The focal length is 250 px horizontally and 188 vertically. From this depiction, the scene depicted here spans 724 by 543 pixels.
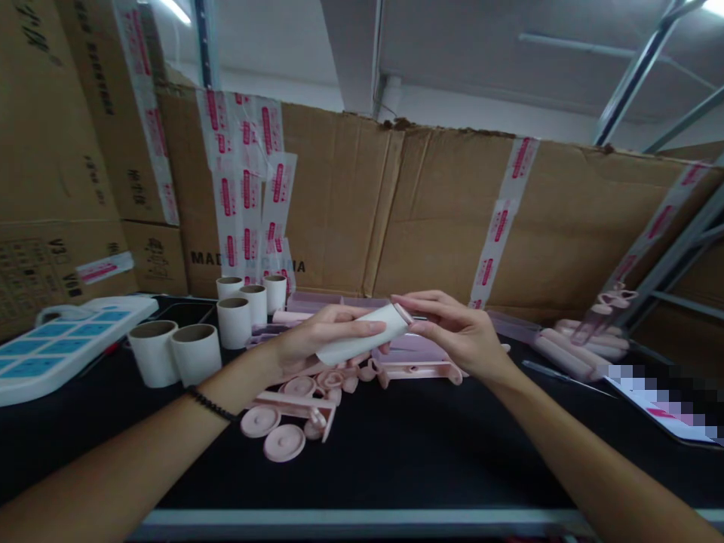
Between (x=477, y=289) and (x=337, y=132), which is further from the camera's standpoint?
(x=477, y=289)

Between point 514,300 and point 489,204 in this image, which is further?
point 514,300

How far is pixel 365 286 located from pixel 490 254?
29.0 cm

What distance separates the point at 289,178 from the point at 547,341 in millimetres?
639

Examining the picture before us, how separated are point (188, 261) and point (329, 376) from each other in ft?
1.393

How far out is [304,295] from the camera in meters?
0.557

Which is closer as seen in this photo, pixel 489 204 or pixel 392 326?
pixel 392 326

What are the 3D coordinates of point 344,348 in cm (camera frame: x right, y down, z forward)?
(-1.7, 10.2, 24.4)

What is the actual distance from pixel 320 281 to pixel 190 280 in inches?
11.13

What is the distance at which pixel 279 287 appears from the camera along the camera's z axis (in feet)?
1.650

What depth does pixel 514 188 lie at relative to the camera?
0.461 m

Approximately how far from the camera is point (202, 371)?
0.297 meters

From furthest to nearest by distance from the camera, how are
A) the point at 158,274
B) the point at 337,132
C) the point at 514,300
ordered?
the point at 514,300
the point at 158,274
the point at 337,132

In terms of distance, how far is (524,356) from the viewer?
1.540 ft

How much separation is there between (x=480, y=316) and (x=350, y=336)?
13.1cm

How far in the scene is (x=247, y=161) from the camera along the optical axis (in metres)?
0.433

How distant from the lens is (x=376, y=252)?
52.2 centimetres

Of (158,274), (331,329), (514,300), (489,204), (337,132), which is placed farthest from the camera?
(514,300)

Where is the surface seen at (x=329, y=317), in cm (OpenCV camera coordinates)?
(-3.5, 6.6, 26.6)

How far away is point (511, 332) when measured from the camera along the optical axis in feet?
1.697

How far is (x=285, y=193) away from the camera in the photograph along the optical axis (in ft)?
1.510

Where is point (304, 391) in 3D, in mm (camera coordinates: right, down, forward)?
(-73, 201, 309)

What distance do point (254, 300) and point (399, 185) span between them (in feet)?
1.241
